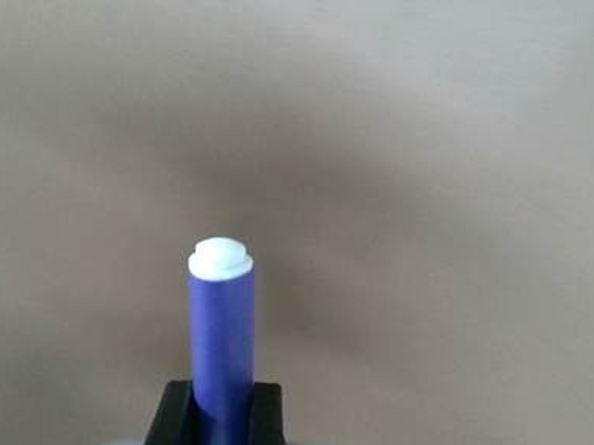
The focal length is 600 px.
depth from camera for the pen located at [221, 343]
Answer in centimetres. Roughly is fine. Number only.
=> 15
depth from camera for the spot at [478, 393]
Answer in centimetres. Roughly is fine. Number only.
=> 24
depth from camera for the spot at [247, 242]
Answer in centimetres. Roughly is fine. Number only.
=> 23
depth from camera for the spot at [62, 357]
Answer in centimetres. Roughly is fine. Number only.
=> 24
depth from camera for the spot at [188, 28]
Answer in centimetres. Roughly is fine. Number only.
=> 20
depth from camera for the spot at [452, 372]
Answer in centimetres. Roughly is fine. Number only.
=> 24
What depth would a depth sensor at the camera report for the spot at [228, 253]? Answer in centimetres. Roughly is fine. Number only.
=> 15
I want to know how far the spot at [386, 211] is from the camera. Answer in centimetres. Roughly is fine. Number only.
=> 22
